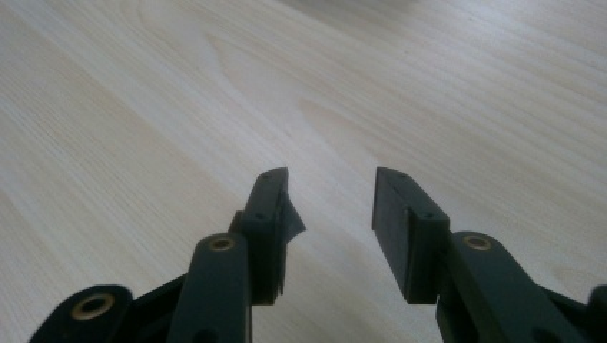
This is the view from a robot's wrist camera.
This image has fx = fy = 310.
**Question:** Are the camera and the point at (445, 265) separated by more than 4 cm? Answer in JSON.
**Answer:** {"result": true}

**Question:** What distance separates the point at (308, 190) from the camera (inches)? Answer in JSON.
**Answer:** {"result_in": 6.3}

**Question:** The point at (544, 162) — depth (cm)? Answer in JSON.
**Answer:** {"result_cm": 15.5}

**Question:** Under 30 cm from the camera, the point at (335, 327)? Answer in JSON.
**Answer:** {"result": true}

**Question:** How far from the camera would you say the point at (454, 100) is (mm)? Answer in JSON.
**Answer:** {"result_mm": 173}

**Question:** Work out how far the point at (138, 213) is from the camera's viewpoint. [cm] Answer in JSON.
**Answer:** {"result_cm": 16.3}

